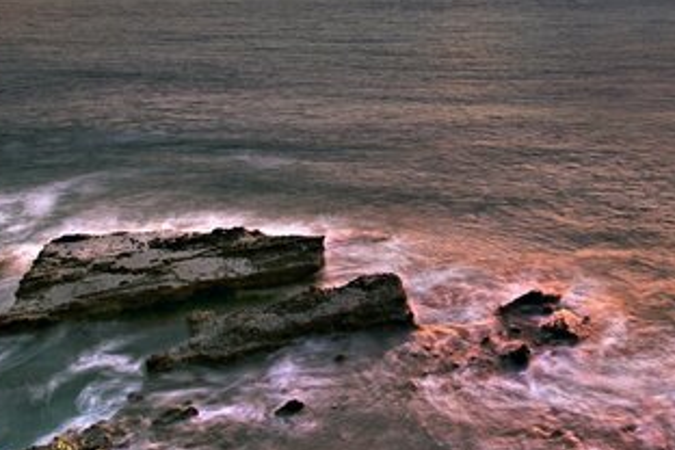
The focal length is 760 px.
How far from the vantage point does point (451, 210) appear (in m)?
43.1

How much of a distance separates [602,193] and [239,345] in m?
26.0

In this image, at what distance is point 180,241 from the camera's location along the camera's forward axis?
36308 millimetres

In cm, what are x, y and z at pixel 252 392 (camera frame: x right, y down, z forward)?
(-278, 563, 2687)

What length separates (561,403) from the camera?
80.1ft

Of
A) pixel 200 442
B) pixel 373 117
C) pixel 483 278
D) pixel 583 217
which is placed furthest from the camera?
pixel 373 117

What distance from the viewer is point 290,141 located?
59882mm

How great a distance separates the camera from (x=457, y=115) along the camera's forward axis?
67797 millimetres

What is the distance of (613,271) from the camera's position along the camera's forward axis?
33768 millimetres

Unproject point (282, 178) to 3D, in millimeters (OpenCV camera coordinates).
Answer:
(-3475, -3106, 50406)

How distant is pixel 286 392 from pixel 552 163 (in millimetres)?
31446

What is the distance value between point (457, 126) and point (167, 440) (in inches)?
1746

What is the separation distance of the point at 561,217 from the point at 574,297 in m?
10.4

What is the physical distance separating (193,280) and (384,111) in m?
40.3

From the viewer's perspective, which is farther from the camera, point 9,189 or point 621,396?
point 9,189

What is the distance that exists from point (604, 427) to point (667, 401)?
2730 millimetres

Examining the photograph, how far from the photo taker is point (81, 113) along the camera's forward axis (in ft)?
235

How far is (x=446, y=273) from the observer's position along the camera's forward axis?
34.8 meters

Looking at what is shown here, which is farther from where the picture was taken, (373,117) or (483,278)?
(373,117)

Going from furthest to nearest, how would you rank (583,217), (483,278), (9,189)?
(9,189) → (583,217) → (483,278)

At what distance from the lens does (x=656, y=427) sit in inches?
899

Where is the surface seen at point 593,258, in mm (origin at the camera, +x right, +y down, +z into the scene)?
(12341, 1646, 35330)

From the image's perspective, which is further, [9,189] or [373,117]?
[373,117]
